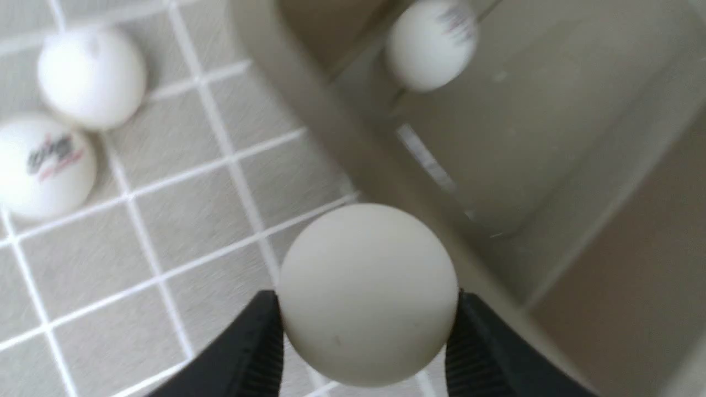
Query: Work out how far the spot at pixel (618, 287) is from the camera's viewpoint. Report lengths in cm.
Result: 23.2 cm
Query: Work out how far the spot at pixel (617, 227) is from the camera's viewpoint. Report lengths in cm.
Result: 27.4 cm
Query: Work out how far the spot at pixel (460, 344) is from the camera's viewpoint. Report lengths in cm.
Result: 10.4 cm
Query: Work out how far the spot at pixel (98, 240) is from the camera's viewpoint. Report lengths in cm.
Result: 21.8 cm
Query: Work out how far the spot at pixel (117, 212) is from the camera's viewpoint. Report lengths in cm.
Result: 22.1 cm
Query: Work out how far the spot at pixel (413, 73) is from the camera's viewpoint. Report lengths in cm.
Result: 24.7 cm
